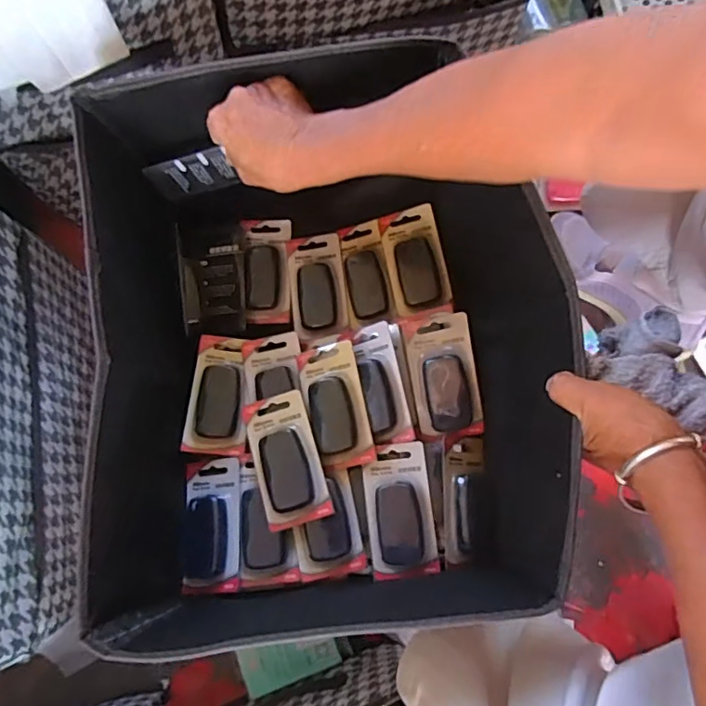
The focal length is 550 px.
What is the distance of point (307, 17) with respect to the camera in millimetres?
550

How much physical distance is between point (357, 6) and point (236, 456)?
1.510 feet

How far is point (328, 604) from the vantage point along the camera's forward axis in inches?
15.32

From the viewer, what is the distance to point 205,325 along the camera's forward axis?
1.737 feet

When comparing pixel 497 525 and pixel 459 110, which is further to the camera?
pixel 497 525

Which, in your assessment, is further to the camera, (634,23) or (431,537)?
(431,537)

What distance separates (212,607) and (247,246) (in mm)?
344

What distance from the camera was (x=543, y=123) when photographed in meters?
0.289

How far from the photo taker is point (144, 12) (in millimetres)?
489

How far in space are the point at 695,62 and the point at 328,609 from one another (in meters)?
0.366

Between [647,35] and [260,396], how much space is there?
36.9cm

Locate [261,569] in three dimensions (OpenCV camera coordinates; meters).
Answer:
(-0.077, 0.183, 0.461)

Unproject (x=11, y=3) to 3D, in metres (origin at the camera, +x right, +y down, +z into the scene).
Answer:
(-0.269, -0.275, 0.431)

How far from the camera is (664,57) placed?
243mm

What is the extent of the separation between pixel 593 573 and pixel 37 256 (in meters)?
0.714

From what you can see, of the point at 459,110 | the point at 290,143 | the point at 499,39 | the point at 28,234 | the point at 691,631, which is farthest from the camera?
the point at 499,39

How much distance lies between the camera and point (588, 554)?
654 millimetres

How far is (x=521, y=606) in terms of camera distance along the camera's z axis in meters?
0.327

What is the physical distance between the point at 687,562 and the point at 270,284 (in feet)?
1.360

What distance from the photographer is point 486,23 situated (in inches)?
23.64

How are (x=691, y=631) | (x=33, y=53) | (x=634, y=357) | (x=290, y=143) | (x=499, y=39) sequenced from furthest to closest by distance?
(x=499, y=39)
(x=33, y=53)
(x=290, y=143)
(x=634, y=357)
(x=691, y=631)

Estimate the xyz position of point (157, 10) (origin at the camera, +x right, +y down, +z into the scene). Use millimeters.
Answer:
(-176, -308, 493)

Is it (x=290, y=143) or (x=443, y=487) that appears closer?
(x=290, y=143)
